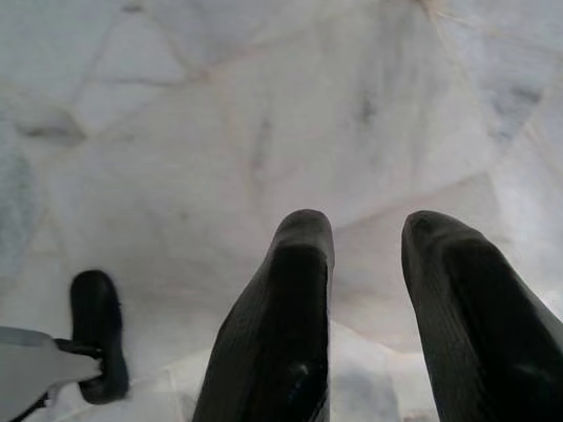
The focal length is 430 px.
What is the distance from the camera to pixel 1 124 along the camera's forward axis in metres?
0.72

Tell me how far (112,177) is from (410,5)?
551 mm

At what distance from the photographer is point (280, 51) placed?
67.6cm

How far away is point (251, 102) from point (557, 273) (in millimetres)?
536

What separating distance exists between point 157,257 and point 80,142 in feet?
0.75

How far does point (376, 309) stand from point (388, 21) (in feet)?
1.49

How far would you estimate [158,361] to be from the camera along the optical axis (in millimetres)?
659

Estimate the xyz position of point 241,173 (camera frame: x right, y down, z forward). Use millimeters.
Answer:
(-62, -58, 667)

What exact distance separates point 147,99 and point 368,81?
1.167ft

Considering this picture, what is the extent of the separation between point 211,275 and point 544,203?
20.50 inches

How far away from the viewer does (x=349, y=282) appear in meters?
0.64

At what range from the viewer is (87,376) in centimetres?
58.7

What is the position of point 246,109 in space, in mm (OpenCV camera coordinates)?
(-54, -161, 674)

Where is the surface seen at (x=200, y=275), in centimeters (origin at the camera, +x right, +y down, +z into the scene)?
(-12.3, 9.9, 66.1)

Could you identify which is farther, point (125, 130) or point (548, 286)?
point (125, 130)

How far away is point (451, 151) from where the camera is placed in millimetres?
639

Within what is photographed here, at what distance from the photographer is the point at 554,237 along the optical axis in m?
0.62

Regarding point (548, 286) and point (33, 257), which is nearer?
point (548, 286)

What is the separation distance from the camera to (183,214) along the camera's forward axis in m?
0.67

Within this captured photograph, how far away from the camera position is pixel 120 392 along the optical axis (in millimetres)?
643
